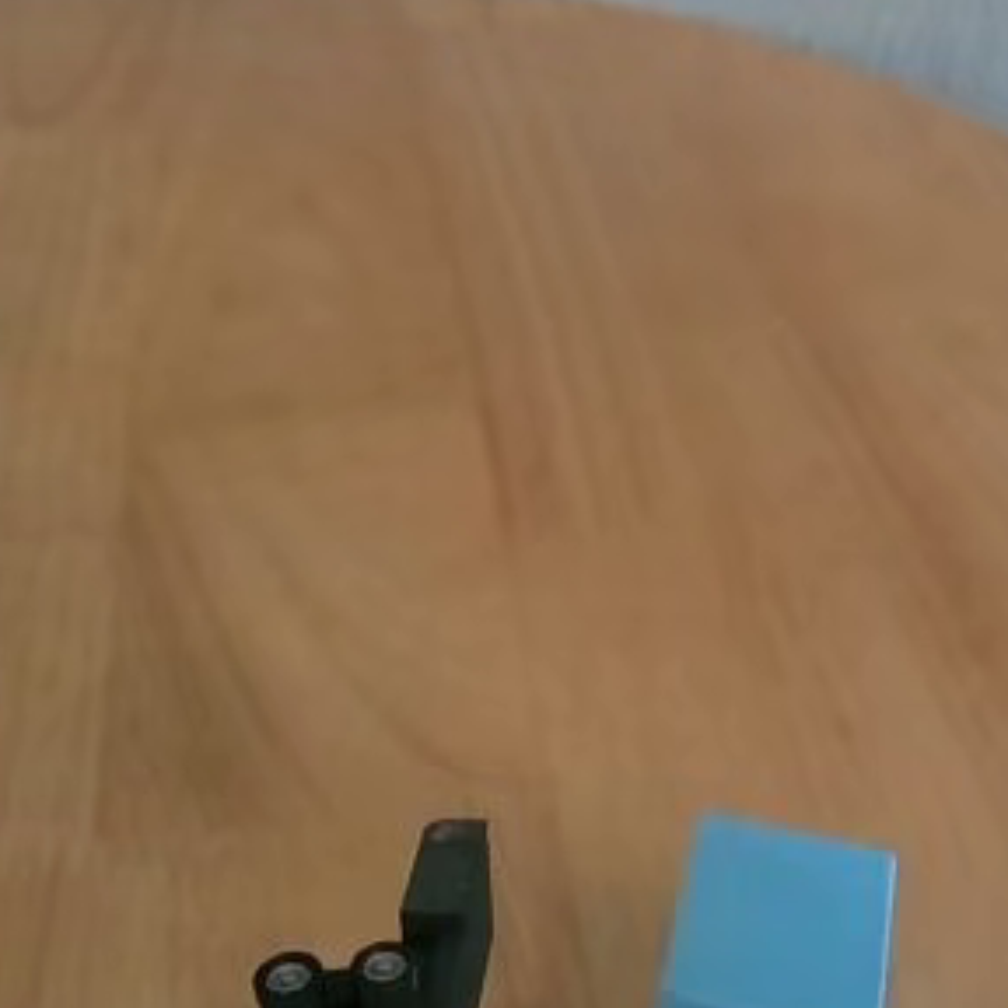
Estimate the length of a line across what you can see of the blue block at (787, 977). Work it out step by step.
True span: about 2.9 cm
Opposite edges: (671, 951), (882, 999)
Span in the image = sqrt((882 - 671)^2 + (999 - 951)^2) = 216 px
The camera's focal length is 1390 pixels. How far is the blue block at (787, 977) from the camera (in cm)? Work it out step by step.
Distance = focal length * true span / span in the image = 1390 * 2.9 / 216 = 18.7 cm
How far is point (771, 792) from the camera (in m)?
0.24
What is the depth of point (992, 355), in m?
0.35
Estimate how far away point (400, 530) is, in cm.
28.4
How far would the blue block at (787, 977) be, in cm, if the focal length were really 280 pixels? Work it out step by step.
Distance = focal length * true span / span in the image = 280 * 2.9 / 216 = 3.8 cm
